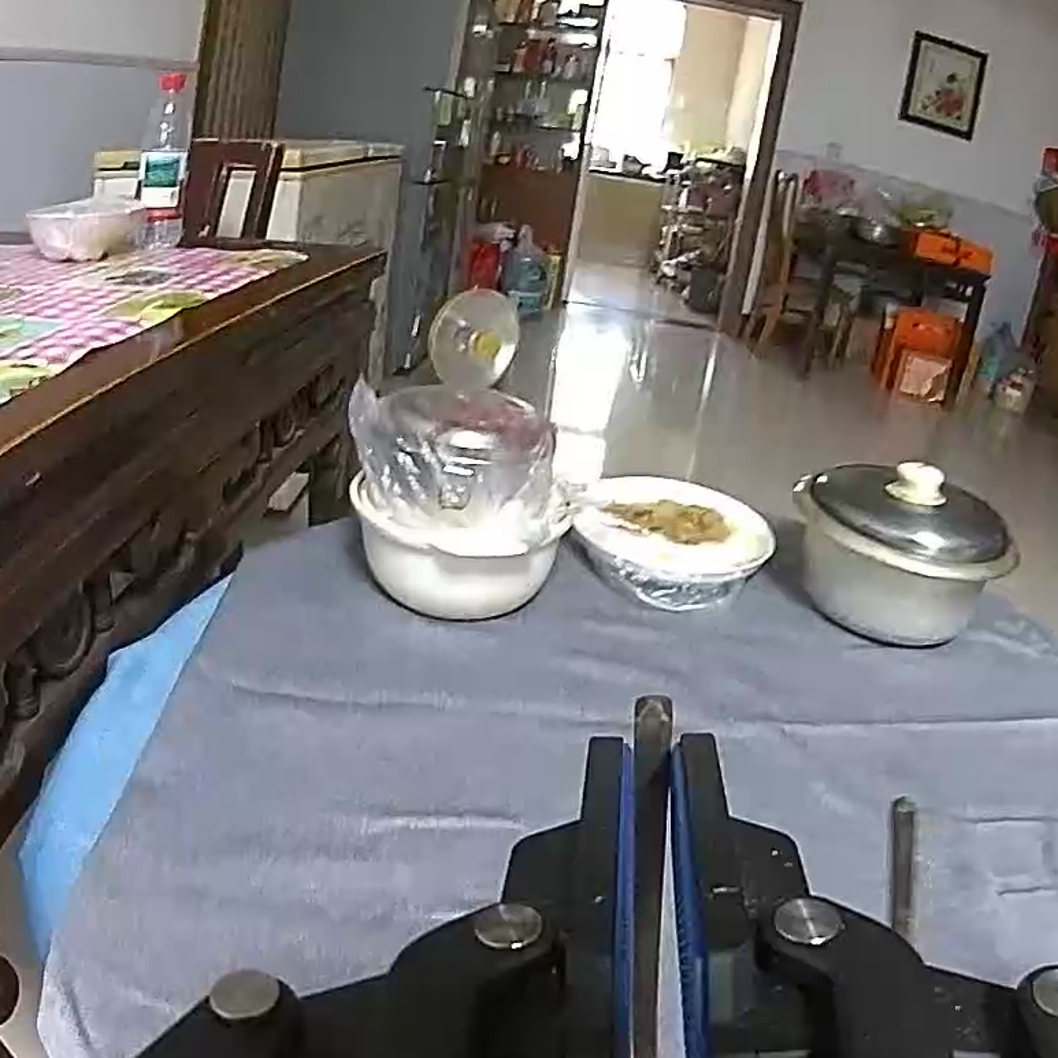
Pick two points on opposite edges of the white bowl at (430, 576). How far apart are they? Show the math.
True size ≈ 15.1 cm
Opposite edges: (362, 538), (548, 575)
Size in the image = sqrt((548 - 362)^2 + (575 - 538)^2) = 190 px
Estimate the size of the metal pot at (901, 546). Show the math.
True size ≈ 16.7 cm
Opposite edges: (903, 463), (911, 645)
Size in the image = sqrt((911 - 903)^2 + (645 - 463)^2) = 182 px
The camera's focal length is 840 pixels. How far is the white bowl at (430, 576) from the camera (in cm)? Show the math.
Distance from the camera = focal length * true size / size in the image = 840 * 15.1 / 190 = 66.8 cm
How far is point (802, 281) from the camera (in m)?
4.532
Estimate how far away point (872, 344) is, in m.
4.578
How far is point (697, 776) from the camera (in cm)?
11.4
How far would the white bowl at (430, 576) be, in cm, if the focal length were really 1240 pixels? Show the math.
Distance from the camera = focal length * true size / size in the image = 1240 * 15.1 / 190 = 98.5 cm
